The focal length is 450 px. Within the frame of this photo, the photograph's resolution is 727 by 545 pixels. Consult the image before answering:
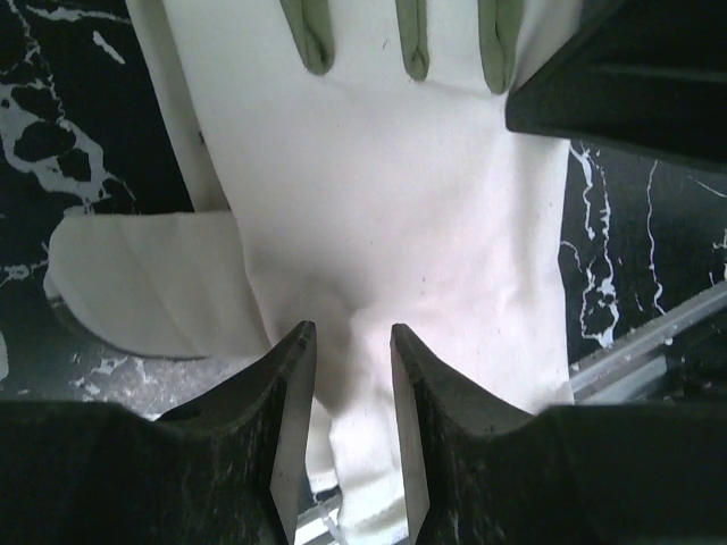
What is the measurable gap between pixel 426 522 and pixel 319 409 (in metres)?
0.096

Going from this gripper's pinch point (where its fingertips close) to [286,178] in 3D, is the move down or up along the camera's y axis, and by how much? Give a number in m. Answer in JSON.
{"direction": "up", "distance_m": 0.051}

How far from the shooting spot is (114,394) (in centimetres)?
16.5

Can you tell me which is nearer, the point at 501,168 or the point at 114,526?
the point at 114,526

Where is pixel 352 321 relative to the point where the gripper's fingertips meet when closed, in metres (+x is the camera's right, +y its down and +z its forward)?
(0.000, -0.002, 0.019)

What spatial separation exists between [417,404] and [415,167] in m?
0.101

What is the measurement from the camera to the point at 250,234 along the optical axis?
14.5 cm

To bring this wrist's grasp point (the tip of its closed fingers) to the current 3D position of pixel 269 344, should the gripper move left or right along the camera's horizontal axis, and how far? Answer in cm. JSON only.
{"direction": "left", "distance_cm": 2.9}

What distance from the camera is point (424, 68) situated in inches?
5.95

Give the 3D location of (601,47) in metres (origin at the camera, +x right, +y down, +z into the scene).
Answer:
(0.074, -0.069, 0.132)

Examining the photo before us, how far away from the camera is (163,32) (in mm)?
133

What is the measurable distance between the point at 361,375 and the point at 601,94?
12.5 cm

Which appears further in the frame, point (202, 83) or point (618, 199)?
point (618, 199)

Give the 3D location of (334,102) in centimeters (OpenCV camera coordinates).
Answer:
(-0.7, -5.7, 14.5)

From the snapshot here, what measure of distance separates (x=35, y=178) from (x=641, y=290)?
0.880 ft

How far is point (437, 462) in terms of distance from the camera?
0.208ft

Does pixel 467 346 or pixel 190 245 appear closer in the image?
pixel 190 245

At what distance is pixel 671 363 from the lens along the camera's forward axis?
249 mm

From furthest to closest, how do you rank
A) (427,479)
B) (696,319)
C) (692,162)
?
(696,319) → (692,162) → (427,479)

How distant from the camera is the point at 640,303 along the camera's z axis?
231mm

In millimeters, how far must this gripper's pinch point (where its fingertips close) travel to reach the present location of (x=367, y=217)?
42

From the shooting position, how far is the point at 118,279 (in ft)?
0.452

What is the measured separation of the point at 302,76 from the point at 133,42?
54 millimetres

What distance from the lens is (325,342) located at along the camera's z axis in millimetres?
164

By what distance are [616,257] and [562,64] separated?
115 mm

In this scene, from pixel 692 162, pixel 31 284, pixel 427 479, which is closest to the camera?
pixel 427 479

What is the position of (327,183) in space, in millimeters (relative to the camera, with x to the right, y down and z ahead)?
(-9, -32, 152)
